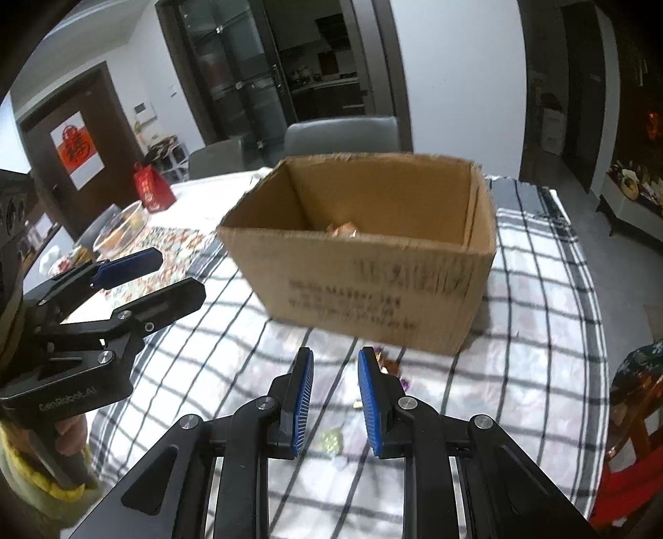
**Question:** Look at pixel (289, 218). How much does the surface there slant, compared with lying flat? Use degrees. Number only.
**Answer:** 88

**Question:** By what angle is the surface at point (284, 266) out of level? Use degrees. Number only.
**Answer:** 89

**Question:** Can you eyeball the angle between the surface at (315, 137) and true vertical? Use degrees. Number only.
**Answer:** 32

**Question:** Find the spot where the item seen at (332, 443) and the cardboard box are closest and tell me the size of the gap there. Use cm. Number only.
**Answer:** 10

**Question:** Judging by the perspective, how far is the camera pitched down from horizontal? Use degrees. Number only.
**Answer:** 44

